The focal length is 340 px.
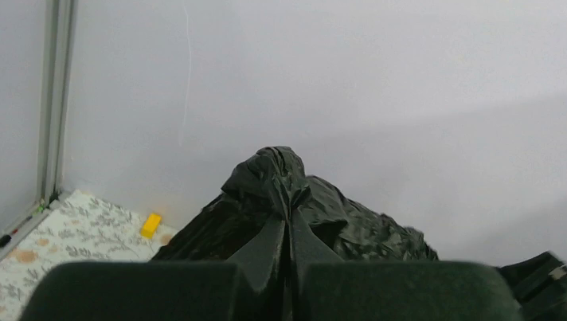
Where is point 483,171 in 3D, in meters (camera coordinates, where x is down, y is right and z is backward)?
(0.022, 0.391, -0.652)

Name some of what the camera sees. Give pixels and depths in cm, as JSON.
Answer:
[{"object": "yellow block", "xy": [150, 225], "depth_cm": 76.6}]

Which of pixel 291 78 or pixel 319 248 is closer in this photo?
pixel 319 248

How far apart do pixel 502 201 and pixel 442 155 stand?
0.177 meters

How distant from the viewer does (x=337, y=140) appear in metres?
0.648

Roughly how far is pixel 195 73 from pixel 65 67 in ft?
0.749

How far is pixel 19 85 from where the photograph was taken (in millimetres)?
541

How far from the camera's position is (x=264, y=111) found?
24.79 inches

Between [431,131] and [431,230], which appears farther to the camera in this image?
[431,230]

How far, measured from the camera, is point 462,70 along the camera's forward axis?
55.9 centimetres

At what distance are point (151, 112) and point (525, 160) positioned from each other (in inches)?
28.13

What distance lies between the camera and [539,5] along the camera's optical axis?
19.70 inches

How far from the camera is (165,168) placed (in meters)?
0.719

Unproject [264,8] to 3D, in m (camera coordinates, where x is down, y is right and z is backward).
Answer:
(-0.238, -0.029, -0.539)

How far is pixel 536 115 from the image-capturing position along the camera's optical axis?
585 millimetres

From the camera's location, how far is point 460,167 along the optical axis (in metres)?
0.653

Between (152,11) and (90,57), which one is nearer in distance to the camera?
(152,11)

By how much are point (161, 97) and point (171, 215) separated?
291 mm
